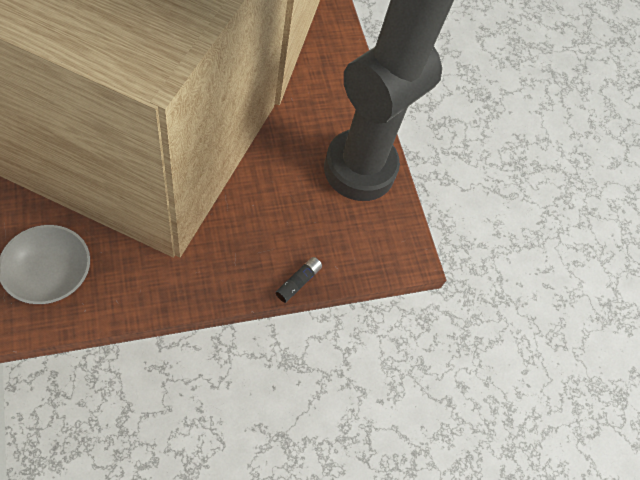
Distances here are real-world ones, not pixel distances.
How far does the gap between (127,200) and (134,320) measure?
0.140 metres

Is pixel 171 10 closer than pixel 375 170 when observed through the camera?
Yes

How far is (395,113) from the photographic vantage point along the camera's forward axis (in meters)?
0.720

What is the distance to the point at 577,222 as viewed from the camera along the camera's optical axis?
1926 millimetres

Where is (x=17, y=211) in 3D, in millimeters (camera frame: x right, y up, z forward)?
(-365, 34, 813)

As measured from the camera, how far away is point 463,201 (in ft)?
6.246

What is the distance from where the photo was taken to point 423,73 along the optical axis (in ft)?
2.351

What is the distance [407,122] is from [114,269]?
1363mm

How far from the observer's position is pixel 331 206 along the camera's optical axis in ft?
2.880

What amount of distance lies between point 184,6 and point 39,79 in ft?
0.476

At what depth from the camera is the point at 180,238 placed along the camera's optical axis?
779 mm

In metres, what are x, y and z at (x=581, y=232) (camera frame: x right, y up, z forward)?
(0.741, 0.021, 1.912)

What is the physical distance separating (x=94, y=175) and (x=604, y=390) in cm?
144.5

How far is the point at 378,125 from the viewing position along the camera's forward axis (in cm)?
77.2

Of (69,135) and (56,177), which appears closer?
(69,135)

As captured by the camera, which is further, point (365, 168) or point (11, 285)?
point (365, 168)

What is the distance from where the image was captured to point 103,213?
2.598 feet

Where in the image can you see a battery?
(298,279)
